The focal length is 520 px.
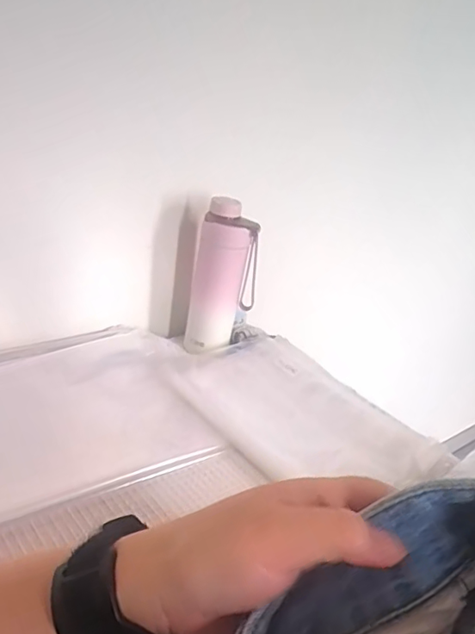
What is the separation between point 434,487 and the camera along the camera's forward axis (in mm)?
205

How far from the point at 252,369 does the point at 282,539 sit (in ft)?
1.76

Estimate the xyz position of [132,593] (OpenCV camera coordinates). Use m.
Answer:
(-0.044, 0.117, 0.215)

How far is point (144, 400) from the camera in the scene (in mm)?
656

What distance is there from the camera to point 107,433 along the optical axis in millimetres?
594

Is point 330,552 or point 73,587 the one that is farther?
point 73,587

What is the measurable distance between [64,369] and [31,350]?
7.2 cm

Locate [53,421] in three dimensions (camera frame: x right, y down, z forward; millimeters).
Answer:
(-217, 124, 609)

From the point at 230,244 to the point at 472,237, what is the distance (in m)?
1.17

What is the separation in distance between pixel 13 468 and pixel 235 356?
34.6 cm

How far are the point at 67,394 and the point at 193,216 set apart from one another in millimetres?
320

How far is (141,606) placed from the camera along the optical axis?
0.706ft

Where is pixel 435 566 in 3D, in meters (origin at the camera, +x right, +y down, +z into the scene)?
(0.079, 0.099, 0.204)

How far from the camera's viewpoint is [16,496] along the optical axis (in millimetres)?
483

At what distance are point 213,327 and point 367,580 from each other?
63.5 centimetres

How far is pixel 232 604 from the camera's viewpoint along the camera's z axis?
204 mm

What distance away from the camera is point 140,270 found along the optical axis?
0.83 m

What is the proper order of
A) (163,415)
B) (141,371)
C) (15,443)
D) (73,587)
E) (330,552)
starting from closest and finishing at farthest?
(330,552), (73,587), (15,443), (163,415), (141,371)

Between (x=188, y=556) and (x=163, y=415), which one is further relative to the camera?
(x=163, y=415)

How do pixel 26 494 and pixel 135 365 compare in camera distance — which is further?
pixel 135 365

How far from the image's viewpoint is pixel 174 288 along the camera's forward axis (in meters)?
0.83

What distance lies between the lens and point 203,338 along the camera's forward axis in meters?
0.84

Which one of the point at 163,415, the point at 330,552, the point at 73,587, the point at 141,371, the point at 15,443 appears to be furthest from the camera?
the point at 141,371
